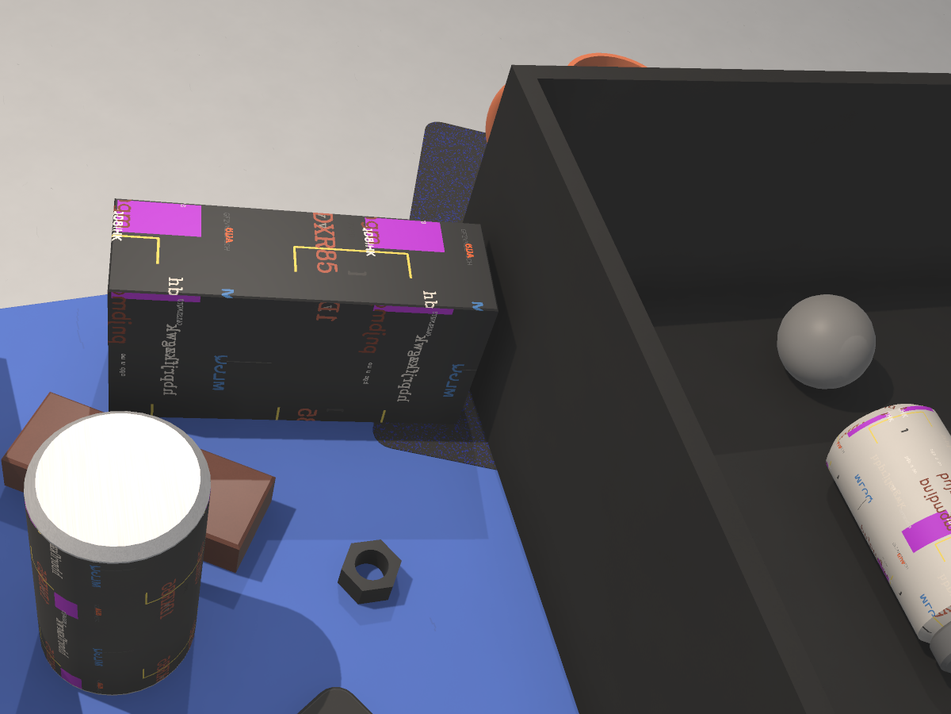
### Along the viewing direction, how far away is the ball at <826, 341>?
26.3 inches

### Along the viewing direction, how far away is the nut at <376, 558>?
22.1 inches

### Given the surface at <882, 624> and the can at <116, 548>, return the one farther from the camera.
The surface at <882, 624>

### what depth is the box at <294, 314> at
21.3 inches

